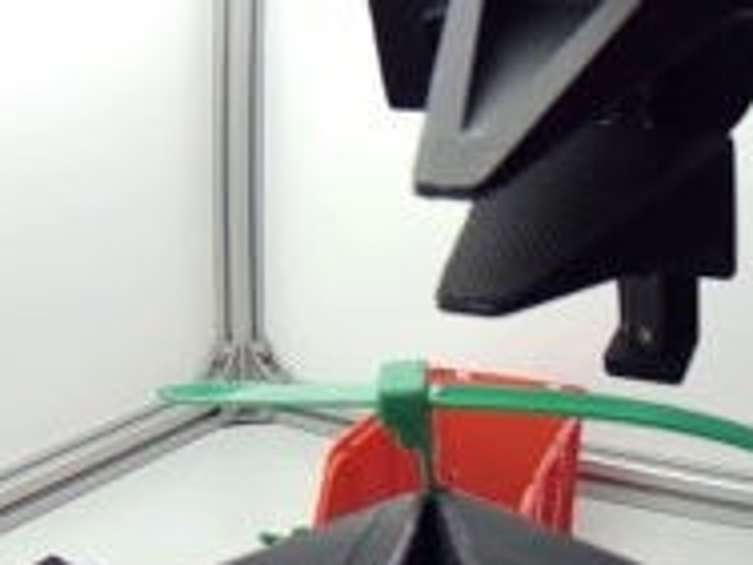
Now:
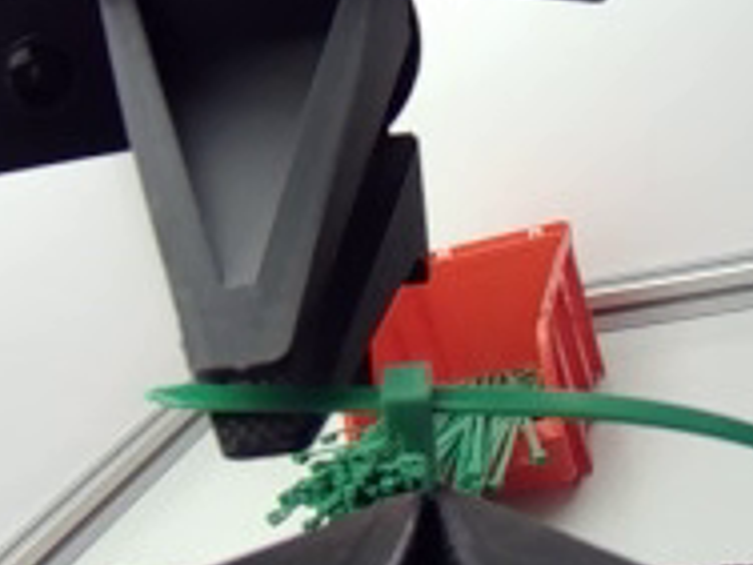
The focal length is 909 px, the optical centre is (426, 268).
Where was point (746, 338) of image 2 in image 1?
[712, 548]
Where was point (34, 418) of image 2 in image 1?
[28, 379]
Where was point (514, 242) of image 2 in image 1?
[525, 400]
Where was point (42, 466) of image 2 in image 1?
[19, 425]
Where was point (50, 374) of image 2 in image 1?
[57, 343]
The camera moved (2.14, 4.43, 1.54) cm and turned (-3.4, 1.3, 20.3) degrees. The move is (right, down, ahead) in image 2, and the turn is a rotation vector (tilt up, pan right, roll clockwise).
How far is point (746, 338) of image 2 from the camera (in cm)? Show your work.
In image 1: (712, 548)
Lens distortion: too large to triangulate
Depth ≈ 70.7 cm
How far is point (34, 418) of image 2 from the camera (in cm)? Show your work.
In image 1: (28, 379)
Lens distortion: too large to triangulate
Depth ≈ 74.8 cm
